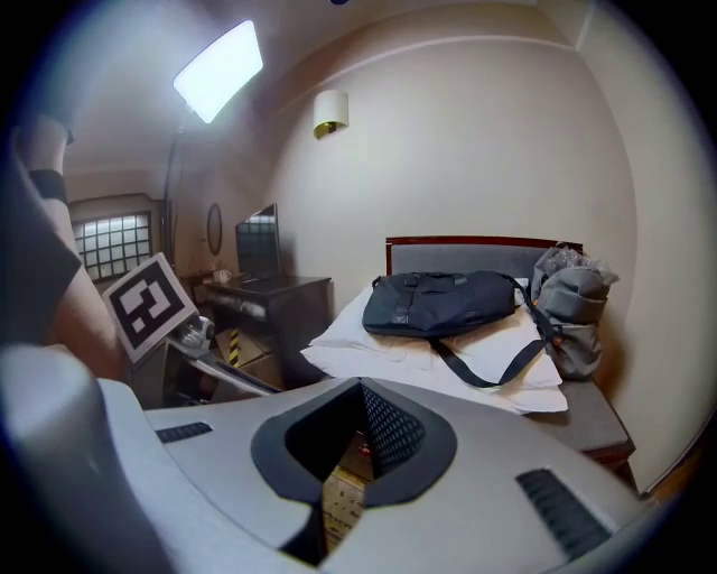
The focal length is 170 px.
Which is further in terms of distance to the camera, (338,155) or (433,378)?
(338,155)

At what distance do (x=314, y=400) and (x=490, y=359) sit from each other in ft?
1.50

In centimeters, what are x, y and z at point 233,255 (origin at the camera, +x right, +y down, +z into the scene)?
(-155.8, -45.6, 182.0)

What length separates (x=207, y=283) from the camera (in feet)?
3.89

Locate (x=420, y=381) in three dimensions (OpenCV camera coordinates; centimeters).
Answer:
(16.6, 24.1, 40.8)

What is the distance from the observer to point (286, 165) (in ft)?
3.52

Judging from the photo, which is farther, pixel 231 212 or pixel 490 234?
pixel 231 212

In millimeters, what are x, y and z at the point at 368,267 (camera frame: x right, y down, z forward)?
(52, -131, 912)

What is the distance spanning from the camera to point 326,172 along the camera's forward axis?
910 millimetres

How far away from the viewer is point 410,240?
29.31 inches

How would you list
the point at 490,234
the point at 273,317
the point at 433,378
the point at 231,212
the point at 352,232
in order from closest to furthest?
1. the point at 433,378
2. the point at 490,234
3. the point at 273,317
4. the point at 352,232
5. the point at 231,212

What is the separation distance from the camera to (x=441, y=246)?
2.199ft

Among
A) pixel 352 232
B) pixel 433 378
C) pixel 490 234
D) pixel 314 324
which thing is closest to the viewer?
pixel 433 378

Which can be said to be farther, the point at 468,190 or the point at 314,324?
the point at 314,324

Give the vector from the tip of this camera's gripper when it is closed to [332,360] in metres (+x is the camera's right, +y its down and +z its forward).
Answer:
(-0.081, 0.179, 0.439)

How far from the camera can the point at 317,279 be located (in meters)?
1.00

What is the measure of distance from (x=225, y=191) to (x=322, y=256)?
6.478 ft

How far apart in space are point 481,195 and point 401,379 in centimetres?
76.4

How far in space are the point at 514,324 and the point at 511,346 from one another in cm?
7.2

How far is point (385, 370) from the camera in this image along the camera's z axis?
46.0 centimetres

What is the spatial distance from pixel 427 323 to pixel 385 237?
52.7 centimetres

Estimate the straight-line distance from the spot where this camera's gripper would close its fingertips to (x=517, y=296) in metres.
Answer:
0.59

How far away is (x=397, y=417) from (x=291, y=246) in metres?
1.32

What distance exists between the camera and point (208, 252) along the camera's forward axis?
7.555 ft

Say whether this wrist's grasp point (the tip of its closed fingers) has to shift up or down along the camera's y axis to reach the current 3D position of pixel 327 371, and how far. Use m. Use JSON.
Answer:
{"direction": "down", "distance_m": 0.214}

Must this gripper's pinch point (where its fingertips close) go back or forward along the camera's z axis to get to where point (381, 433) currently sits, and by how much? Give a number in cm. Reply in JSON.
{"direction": "back", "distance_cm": 3.2}

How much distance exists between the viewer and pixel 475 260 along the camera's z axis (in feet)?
1.99
